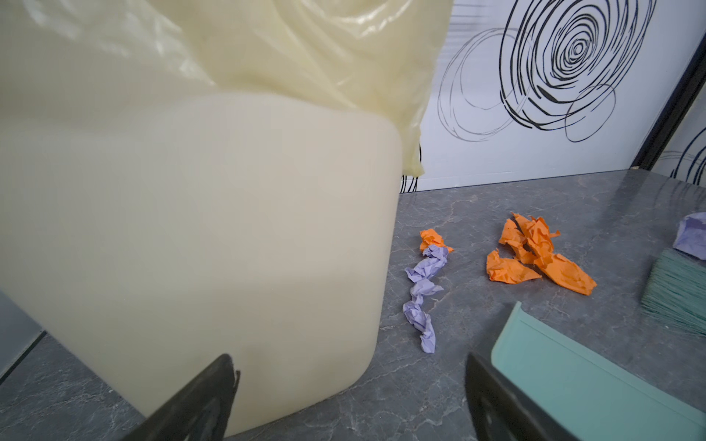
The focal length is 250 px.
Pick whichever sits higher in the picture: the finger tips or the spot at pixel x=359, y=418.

the finger tips

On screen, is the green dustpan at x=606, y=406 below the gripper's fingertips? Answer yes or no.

yes

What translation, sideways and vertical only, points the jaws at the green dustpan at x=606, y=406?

right by 205 millimeters and down by 121 millimeters

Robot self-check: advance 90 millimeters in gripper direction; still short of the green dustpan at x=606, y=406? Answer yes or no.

no

